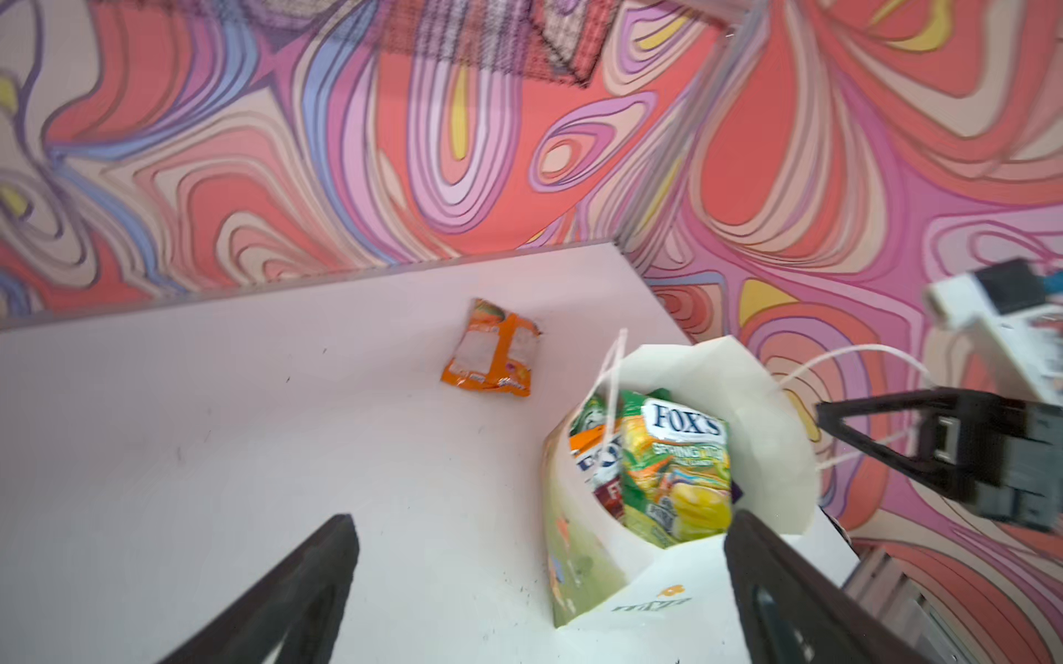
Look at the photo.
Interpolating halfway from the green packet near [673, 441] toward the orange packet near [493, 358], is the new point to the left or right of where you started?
left
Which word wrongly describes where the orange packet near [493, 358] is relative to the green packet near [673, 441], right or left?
right
